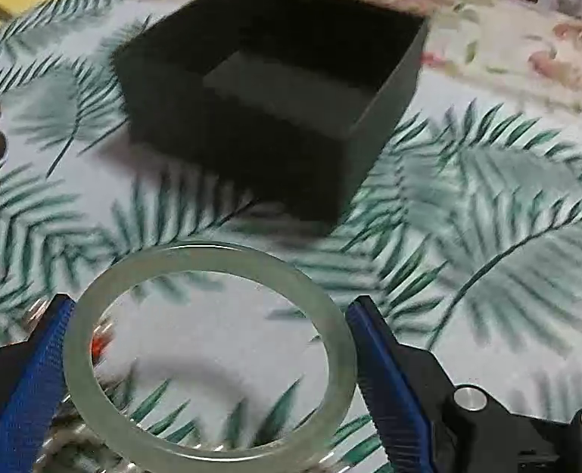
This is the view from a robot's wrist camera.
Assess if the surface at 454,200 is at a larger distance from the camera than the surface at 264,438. yes
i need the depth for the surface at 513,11 About 103.3 centimetres.
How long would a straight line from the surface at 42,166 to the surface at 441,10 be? Somewhere around 105.3 centimetres.
